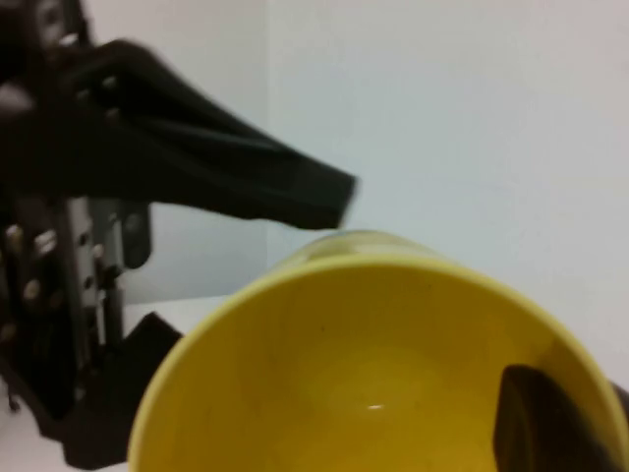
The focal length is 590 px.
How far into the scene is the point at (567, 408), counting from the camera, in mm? Somewhere near 94 mm.
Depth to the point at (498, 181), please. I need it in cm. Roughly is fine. Somewhere near 61 cm.
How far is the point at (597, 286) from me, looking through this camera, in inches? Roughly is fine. I'd estimate 22 in.
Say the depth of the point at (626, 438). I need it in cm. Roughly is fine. 9 cm, roughly.
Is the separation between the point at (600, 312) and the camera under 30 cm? No
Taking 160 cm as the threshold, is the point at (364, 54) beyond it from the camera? No
